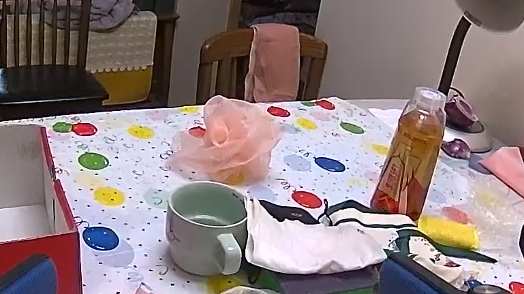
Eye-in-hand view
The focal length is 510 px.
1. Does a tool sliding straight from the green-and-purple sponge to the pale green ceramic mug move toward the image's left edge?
yes
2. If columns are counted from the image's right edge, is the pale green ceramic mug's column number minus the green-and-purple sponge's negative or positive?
positive
